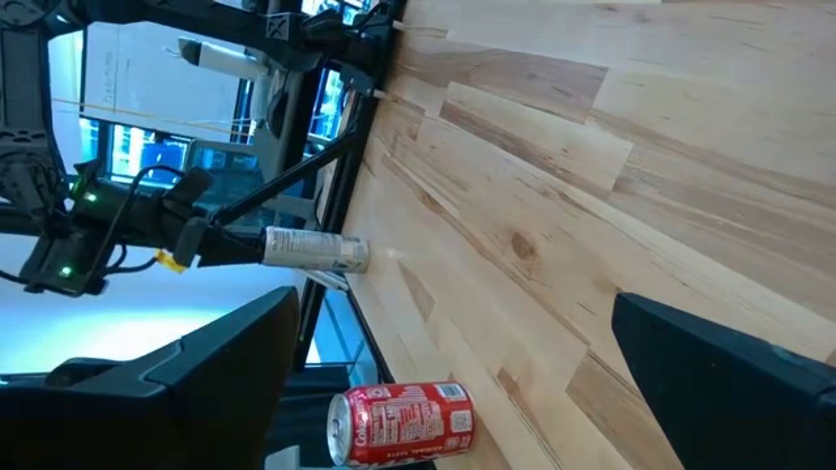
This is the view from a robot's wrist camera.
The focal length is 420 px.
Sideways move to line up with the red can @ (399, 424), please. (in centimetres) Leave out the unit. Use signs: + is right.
-3.2
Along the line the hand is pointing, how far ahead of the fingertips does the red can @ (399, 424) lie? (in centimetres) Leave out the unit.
17.4
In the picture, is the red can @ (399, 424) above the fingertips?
no
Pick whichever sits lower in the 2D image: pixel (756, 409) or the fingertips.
pixel (756, 409)
